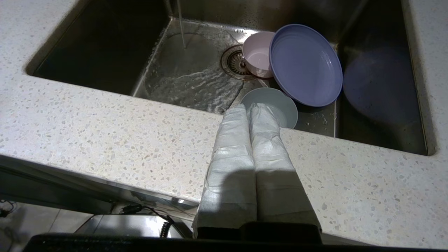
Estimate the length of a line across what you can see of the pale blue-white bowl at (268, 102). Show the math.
True size: about 11.9 cm
Edge pixels: (247, 93), (298, 117)
Size in pixels = sqrt((298 - 247)^2 + (117 - 93)^2) = 56 px
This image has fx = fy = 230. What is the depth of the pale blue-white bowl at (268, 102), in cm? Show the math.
Depth = focal length * true size / size in pixels = 230 * 11.9 / 56 = 48.9 cm
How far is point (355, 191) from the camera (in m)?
0.217
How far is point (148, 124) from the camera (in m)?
0.256
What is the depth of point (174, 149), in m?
0.243
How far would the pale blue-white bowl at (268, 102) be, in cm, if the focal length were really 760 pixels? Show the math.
Depth = focal length * true size / size in pixels = 760 * 11.9 / 56 = 161.5 cm
